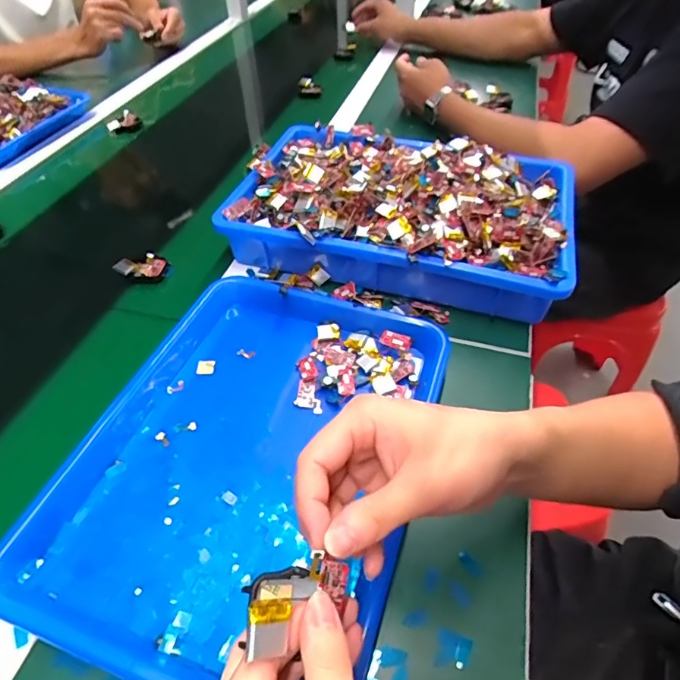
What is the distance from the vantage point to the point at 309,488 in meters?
0.232

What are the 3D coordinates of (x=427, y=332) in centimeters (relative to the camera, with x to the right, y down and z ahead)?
(8.3, -0.8, 44.8)

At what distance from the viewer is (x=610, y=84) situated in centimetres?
79.3

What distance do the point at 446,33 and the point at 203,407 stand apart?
3.441 feet

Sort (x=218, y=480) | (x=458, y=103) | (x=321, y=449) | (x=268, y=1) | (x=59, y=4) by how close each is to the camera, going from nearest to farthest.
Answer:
(x=321, y=449)
(x=218, y=480)
(x=458, y=103)
(x=59, y=4)
(x=268, y=1)

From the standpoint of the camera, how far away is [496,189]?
0.495 m

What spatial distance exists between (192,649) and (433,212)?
0.424 m

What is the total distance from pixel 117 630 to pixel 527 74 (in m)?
1.099

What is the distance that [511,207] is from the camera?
47.9 centimetres

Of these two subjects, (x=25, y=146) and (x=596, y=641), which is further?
(x=25, y=146)

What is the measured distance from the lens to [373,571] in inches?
9.59

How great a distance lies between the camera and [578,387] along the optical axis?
1.313 meters

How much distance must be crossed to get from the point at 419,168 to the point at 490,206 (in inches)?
4.00

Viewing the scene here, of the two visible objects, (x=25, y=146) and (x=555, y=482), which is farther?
(x=25, y=146)

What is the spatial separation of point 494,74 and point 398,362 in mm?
840

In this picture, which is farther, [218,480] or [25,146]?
[25,146]

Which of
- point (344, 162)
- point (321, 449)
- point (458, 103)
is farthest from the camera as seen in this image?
point (458, 103)

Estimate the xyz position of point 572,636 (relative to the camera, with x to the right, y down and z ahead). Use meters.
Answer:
(0.196, 0.250, 0.398)

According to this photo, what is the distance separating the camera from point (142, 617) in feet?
0.989

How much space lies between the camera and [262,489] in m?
0.362

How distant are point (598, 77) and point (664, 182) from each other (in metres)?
0.286

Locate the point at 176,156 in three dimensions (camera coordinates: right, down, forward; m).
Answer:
(-0.449, -0.503, 1.295)

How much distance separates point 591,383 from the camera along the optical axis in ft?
4.272
